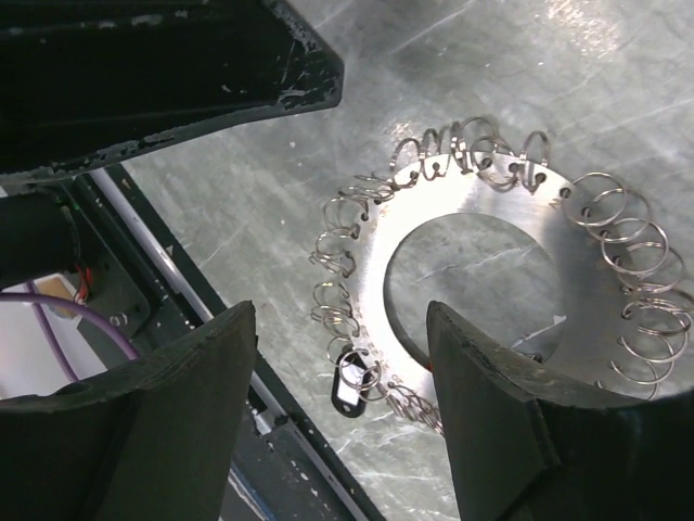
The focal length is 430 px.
Checking: how far is the spot at (511, 308) from the spot at (127, 278) (millimeters)?
267
Checking: how far is the spot at (521, 271) from the spot at (236, 213) (millimeters)?
166
Checking: how far is the spot at (102, 252) from the spot at (594, 365) (millimeters)?
328
If I'm looking through this camera, how far away is the spot at (472, 42) (millimeters)?
176
how far behind the spot at (594, 365), depth-wise, is the spot at (236, 213) (millimeters)?
71
Estimate the distance from the camera to the spot at (511, 308). Report lengths in millimeters.
200
Nearer to camera: the spot at (102, 252), or the spot at (521, 271)?
spot at (521, 271)
At what distance from the camera does the spot at (127, 278) appear (millimeters)?
313
